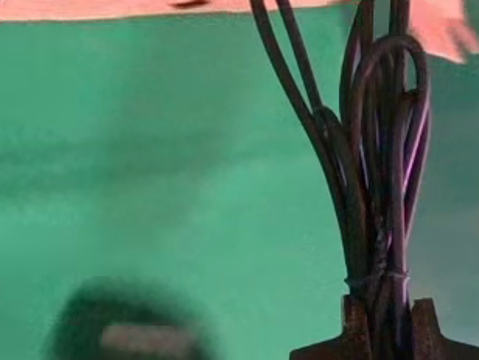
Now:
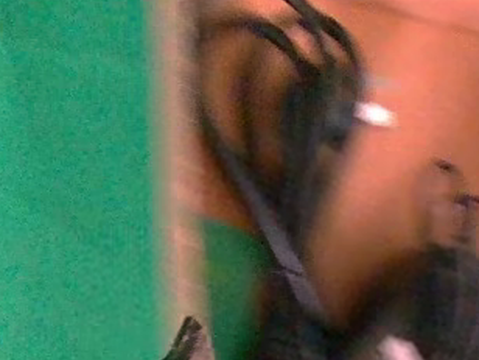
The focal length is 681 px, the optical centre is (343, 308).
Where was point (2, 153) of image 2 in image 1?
out of view
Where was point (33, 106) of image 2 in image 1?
out of view
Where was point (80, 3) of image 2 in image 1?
out of view
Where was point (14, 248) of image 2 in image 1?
out of view
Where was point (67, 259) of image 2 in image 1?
out of view
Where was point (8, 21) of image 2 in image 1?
out of view
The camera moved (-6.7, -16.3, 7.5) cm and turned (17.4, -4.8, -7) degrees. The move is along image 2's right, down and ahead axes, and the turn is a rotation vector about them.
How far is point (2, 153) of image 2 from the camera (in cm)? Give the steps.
Match in image 1: out of view, so can't triangulate
Depth ≈ 23.9 cm
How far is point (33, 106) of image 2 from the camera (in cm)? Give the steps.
Match in image 1: out of view, so can't triangulate
Depth ≈ 24.5 cm
